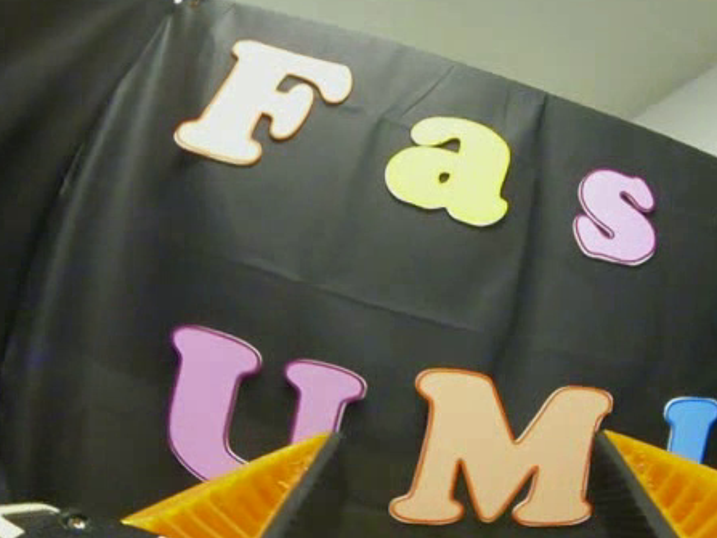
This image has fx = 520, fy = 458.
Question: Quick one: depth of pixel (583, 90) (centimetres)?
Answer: 216.3 cm

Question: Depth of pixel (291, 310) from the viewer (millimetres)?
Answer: 807 mm

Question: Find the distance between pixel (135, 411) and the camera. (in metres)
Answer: 0.722 m

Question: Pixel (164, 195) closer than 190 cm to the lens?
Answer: yes

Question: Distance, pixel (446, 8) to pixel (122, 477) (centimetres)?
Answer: 217.4 cm

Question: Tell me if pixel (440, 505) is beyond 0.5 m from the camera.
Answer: yes

